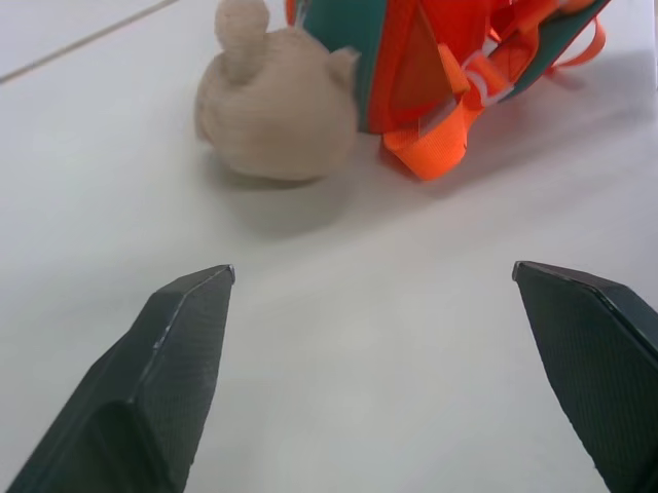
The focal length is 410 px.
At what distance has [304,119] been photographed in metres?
0.171

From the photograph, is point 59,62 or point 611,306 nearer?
point 611,306

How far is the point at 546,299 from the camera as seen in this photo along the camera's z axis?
88 mm

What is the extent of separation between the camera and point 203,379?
0.078 m

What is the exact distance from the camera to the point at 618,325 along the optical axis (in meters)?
0.067

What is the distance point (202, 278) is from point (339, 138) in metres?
0.119

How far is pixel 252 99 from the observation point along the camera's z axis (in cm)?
16.3

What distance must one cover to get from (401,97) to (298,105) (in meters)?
0.060

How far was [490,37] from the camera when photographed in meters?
0.198

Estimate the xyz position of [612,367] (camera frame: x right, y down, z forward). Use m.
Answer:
(0.048, 0.020, 0.068)

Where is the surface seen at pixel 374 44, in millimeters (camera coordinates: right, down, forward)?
(20, -90, 179)

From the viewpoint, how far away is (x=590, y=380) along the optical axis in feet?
0.240

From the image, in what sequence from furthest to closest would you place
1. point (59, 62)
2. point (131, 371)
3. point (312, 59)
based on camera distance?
point (59, 62) → point (312, 59) → point (131, 371)

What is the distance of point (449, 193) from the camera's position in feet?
0.740

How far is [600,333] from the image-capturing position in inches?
2.77

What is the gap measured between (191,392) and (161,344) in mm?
14

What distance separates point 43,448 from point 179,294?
0.097 ft

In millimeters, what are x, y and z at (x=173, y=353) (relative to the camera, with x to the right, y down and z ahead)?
(-25, 17, 66)

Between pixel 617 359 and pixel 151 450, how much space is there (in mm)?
76

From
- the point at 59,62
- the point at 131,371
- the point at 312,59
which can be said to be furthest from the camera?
the point at 59,62

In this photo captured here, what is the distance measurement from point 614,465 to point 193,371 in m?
0.074

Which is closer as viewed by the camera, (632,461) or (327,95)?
(632,461)
